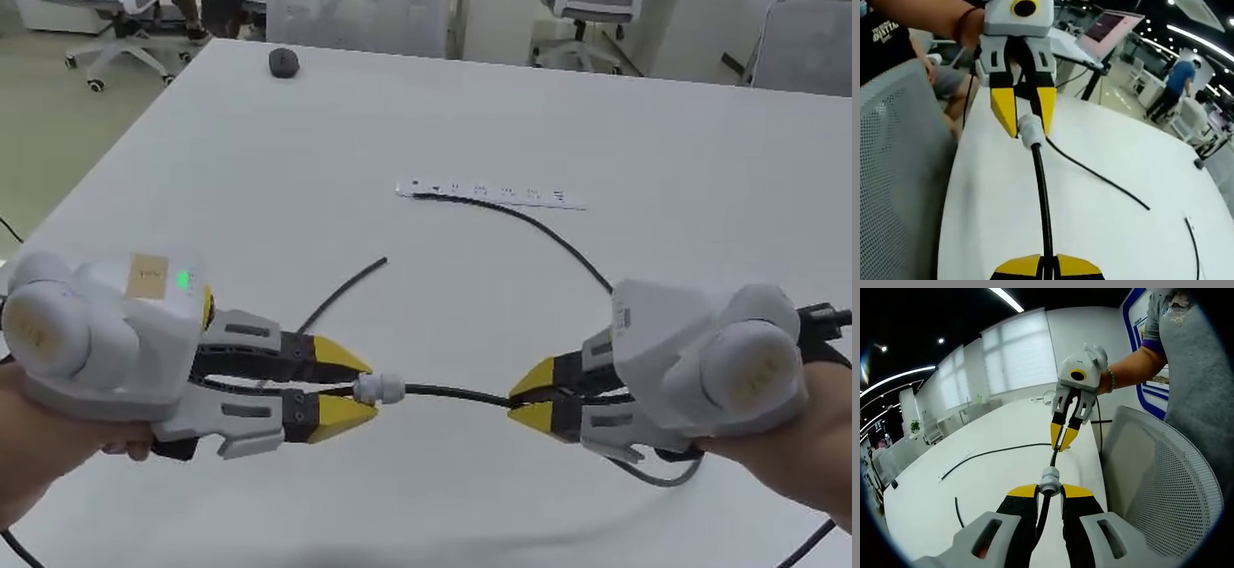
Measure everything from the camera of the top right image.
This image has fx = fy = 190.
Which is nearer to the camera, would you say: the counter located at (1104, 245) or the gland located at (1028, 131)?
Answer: Closer: the gland
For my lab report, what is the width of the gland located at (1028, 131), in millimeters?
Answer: 19 millimeters or so.
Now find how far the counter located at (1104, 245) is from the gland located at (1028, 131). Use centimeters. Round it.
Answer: Roughly 24 centimeters in a straight line.
